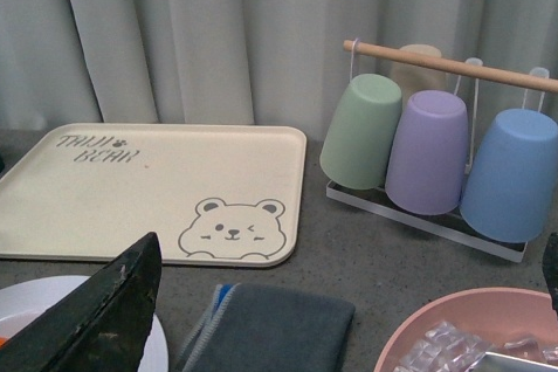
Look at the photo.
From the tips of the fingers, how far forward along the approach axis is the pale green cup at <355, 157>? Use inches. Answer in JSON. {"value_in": 13.2}
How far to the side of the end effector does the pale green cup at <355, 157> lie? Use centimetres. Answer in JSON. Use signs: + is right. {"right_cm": 4.3}
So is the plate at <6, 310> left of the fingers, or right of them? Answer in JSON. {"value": "left"}
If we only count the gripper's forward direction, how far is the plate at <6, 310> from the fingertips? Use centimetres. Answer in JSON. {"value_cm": 19.7}
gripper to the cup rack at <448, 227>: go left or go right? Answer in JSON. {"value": "right"}
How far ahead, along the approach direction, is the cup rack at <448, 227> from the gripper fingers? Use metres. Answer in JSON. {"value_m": 0.309}
